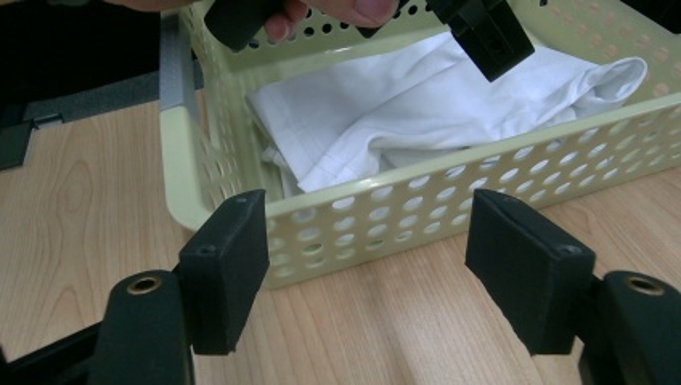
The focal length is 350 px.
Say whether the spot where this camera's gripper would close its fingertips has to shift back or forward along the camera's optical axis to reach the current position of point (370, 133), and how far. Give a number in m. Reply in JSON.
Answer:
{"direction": "forward", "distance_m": 0.056}

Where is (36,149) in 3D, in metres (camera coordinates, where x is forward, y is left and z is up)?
(0.252, 0.221, 0.031)

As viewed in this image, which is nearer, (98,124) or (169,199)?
(169,199)

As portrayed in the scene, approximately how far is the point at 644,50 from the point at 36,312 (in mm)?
390

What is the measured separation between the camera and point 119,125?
26.1 cm

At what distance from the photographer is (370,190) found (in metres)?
0.115

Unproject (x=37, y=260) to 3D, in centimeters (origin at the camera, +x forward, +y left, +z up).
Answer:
(19.9, 17.4, -4.0)

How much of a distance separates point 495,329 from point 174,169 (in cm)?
15.7

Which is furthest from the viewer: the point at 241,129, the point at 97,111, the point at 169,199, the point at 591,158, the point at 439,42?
the point at 97,111

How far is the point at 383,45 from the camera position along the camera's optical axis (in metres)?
0.299

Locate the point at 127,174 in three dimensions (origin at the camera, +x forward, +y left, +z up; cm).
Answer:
(23.3, 14.2, 1.2)

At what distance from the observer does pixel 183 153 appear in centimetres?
12.9

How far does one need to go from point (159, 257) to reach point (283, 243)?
0.100 metres

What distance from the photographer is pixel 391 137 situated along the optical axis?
0.168 meters

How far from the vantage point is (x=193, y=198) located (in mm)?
117

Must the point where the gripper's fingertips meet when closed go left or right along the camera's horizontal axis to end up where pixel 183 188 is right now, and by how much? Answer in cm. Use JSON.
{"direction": "left", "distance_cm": 6.2}

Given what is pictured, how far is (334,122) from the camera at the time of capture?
0.690ft

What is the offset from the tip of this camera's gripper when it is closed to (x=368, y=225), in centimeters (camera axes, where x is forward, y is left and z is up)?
(3.5, -0.3, -0.8)

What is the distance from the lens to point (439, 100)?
0.209m

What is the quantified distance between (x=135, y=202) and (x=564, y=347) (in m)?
0.231

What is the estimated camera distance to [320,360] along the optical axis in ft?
0.528

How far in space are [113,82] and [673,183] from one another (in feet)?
4.899

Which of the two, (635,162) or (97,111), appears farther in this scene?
(97,111)

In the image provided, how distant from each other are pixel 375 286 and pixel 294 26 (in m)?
0.138

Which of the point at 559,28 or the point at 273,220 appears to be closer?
the point at 273,220

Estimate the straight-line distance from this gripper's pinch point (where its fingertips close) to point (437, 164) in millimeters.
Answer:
30

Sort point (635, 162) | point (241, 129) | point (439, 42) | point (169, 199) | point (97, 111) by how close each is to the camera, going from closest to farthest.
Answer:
point (169, 199), point (635, 162), point (241, 129), point (439, 42), point (97, 111)
